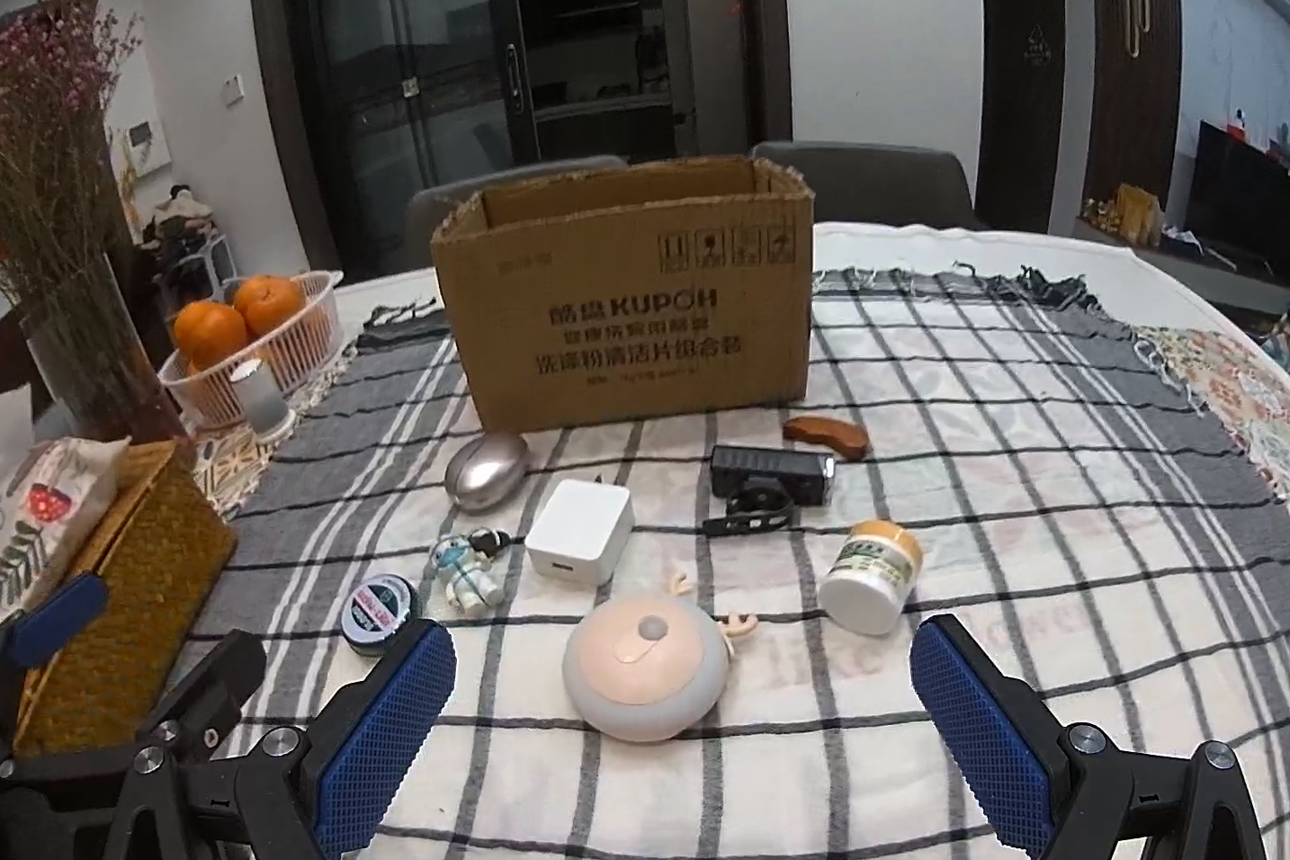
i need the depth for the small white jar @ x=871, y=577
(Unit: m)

0.224

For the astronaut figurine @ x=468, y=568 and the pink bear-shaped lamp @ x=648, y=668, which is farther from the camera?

astronaut figurine

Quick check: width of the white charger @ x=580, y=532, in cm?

5.1

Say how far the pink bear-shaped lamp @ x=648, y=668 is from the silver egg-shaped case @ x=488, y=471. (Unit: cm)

17.1

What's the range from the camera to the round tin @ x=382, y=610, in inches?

9.9

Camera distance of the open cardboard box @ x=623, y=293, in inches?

12.5

